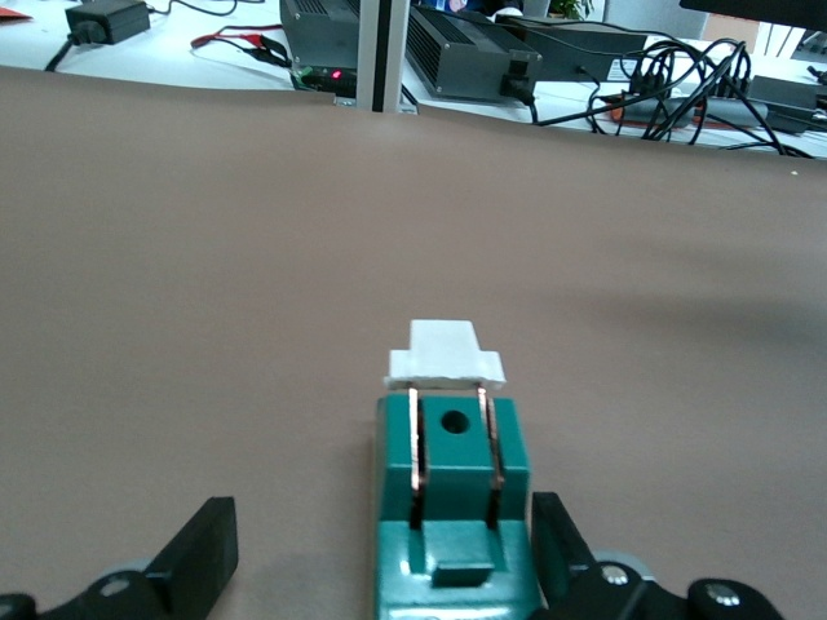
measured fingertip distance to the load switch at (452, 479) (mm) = 40
